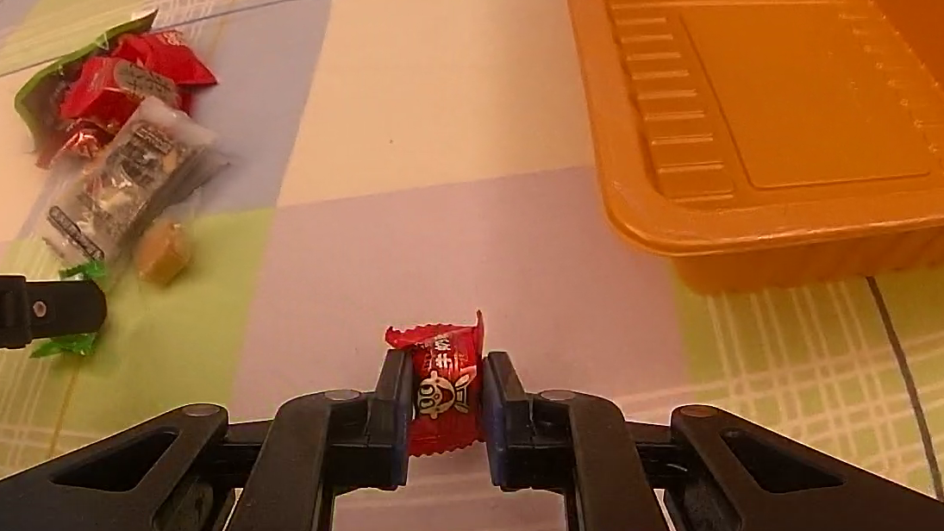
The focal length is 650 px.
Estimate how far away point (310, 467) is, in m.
0.073
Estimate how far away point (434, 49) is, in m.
0.318
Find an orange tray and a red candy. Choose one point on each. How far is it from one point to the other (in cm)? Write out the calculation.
Orange tray: at (823, 89), depth ≈ 25.6 cm
Red candy: at (445, 353), depth ≈ 13.7 cm
Gap across the image ≈ 19.4 cm
Depth gap = 25.6 - 13.7 = 11.9 cm
Straight-line distance = √(gap across the image² + depth gap²) = √(19.4² + 11.9²) = 22.8 cm
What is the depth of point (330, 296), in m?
0.225
